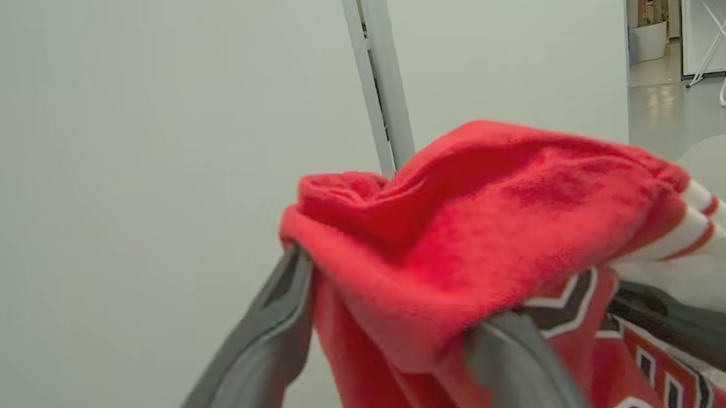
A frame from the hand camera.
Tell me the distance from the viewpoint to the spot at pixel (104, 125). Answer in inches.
It's about 19.6in away.

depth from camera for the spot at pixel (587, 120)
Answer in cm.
I'd say 116.1cm.

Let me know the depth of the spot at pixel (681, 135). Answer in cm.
The spot at pixel (681, 135) sits about 228.4cm away.

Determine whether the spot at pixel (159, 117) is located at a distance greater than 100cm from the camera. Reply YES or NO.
NO

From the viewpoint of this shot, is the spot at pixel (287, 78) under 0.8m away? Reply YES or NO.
YES

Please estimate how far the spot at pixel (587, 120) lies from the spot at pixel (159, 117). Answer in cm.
104.4cm or so.

